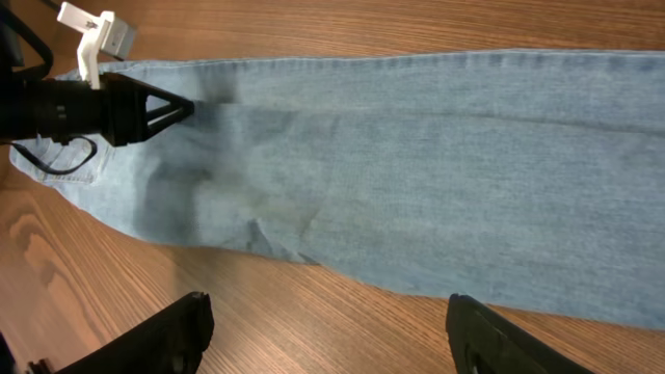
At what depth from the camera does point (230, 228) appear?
0.369 meters

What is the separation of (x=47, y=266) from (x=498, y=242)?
26.73 inches

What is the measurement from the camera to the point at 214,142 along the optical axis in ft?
1.328

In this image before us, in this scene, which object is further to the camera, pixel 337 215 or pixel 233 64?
pixel 233 64

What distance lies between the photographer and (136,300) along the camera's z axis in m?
0.428

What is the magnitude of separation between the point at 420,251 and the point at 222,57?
13.26 inches

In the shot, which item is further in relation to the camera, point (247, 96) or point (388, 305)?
point (247, 96)

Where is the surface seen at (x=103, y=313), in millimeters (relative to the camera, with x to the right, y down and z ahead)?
(-311, 175, 459)

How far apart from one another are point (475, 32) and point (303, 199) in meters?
0.207

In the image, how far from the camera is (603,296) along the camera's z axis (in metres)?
0.208

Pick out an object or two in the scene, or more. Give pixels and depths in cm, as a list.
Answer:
- jeans [436, 156]: 27.2 cm

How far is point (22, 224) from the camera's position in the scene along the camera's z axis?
0.632 m

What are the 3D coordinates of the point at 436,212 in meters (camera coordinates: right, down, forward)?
(0.085, 0.021, 0.265)

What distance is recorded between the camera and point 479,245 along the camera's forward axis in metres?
0.246

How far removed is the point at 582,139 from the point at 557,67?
0.056m

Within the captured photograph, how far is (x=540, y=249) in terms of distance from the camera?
0.227 m

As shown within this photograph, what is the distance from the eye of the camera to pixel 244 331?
33.7cm
